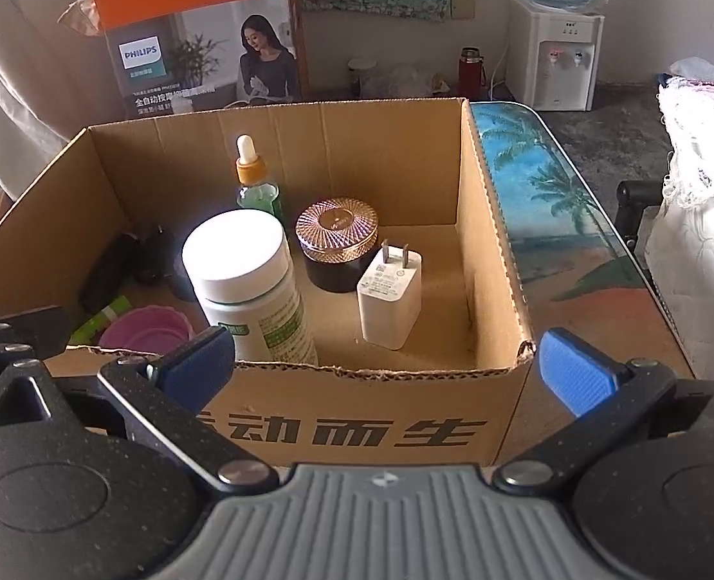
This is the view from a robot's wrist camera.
<question>Where in the image do you see the open cardboard box, and how far from the camera (in cm)?</question>
<answer>(498, 238), 20.8cm</answer>
<question>please estimate depth for the green dropper bottle
Tell me briefly.</question>
<answer>The scene depth at the green dropper bottle is 34.2cm.</answer>
<question>Pixel (430, 213) nearer to the lens than pixel (608, 91)? (yes/no)</question>
<answer>yes</answer>
<question>Find a copper lid and give the pixel.</question>
<answer>(339, 238)</answer>
<question>Work out how far the white charger plug is from the camera's viewpoint. Use a full sentence.</question>
<answer>From the lens, the white charger plug is about 27.8cm away.</answer>
<question>whats closer to the camera pixel (698, 370) or pixel (376, 406)
Tell me briefly.</question>
<answer>Depth-wise, of pixel (698, 370) and pixel (376, 406), the nearer is pixel (376, 406).</answer>
